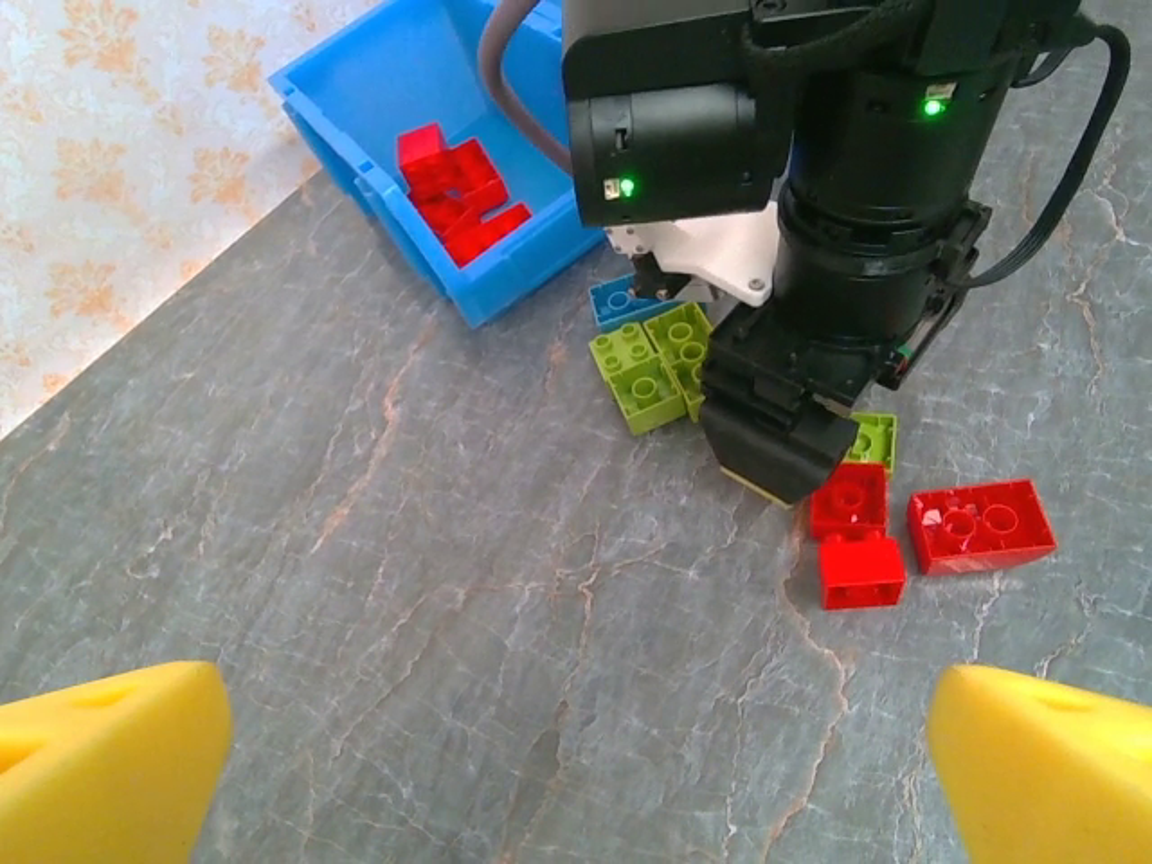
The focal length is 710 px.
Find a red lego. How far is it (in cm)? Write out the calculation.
Position in the image: (974, 530)
Edges: (976, 487), (986, 569)
Size in the image = sqrt((986 - 976)^2 + (569 - 487)^2) = 83 px
Real size: about 3.5 cm
Depth = focal length * real size / size in the image = 710 * 3.5 / 83 = 29.9 cm
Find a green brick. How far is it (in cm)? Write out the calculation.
Position in the image: (650, 400)
Edges: (633, 365), (662, 425)
Size in the image = sqrt((662 - 633)^2 + (425 - 365)^2) = 67 px
Real size: about 3.6 cm
Depth = focal length * real size / size in the image = 710 * 3.6 / 67 = 38.1 cm
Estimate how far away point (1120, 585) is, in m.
0.286
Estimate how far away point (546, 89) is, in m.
0.469
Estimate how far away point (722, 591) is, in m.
0.332
